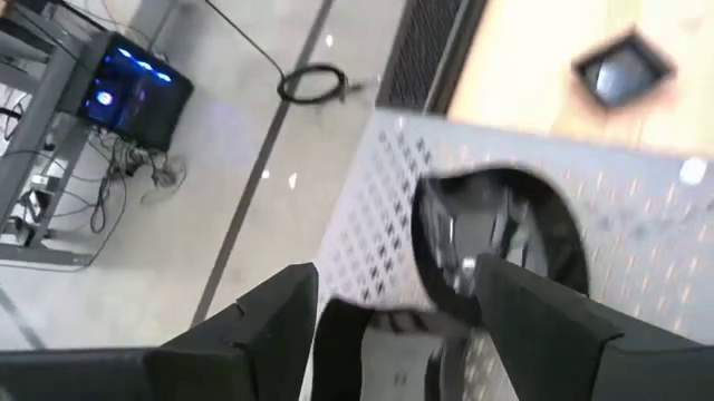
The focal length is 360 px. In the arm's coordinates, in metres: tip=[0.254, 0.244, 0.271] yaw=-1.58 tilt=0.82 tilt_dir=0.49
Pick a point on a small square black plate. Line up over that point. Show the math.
Small square black plate: pixel (620, 71)
Where the gripper would land: (460, 294)
Error right in the image ≈ 0.135 m
Error up in the image ≈ 0.217 m
Image right, in the arm's axes = (cos(yaw), sin(yaw)) = (cos(-1.58), sin(-1.58)) = (-0.009, -1.000)
Image up, in the arm's axes = (-sin(yaw), cos(yaw)) = (1.000, -0.009)
Move = error right × image right + error up × image up = 0.135 × (-0.009, -1.000) + 0.217 × (1.000, -0.009) = (0.216, -0.137) m
Goal = tip + move = (0.254, 0.244) + (0.216, -0.137) = (0.470, 0.107) m
Distance to move = √(0.216² + (-0.137)²) = 0.256 m
Already lined up (within 0.02 m)? 0.256 ≥ 0.02, so no
